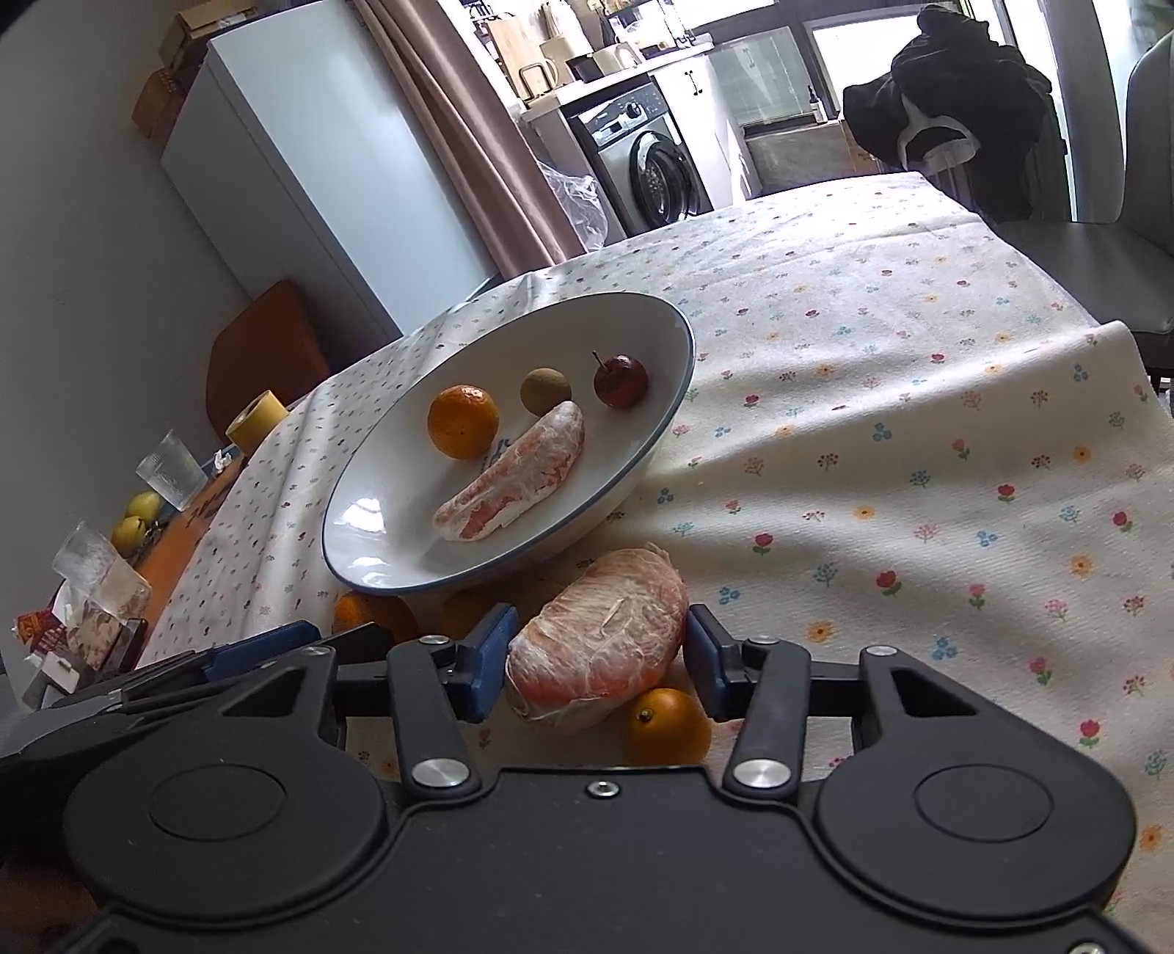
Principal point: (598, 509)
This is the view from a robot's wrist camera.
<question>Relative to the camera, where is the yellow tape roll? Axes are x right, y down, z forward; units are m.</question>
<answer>[-0.398, -0.082, 0.550]</answer>
